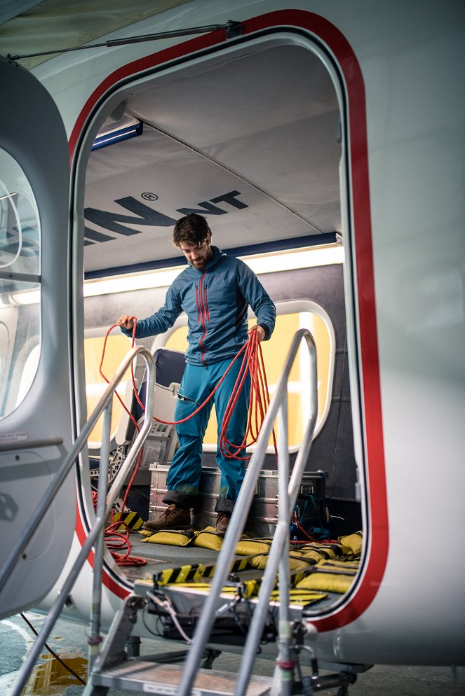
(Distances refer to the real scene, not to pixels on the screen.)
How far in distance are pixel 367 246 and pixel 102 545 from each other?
1600mm

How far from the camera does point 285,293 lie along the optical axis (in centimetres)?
622

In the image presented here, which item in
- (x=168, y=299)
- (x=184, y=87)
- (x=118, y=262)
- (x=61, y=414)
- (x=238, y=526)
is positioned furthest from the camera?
(x=118, y=262)

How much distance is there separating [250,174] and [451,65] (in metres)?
2.51

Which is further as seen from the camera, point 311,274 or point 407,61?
point 311,274

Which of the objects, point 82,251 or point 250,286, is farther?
point 250,286

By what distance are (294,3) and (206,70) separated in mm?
496

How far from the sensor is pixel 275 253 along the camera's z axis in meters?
6.18

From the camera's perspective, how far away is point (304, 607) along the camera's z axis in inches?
95.7

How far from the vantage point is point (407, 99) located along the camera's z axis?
2.41 m

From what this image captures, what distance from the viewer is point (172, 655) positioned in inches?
102

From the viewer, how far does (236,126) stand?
4.03 metres

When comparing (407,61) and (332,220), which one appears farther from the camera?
(332,220)

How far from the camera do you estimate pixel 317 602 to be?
251 cm

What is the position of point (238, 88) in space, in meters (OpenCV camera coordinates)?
(0.03, -1.43, 3.56)

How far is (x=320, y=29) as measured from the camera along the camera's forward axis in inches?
102

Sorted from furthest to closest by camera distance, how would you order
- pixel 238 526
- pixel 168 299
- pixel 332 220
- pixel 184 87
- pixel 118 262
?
pixel 118 262 > pixel 332 220 > pixel 168 299 > pixel 184 87 > pixel 238 526

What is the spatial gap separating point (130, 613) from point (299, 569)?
789 mm

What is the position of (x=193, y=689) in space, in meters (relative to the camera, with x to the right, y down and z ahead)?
(-0.13, 1.13, 2.14)

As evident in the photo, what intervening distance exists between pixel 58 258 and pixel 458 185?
175 cm

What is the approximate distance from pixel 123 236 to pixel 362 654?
460cm

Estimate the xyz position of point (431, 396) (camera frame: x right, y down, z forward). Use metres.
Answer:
(0.71, 0.17, 2.30)

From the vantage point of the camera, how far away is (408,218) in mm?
2385
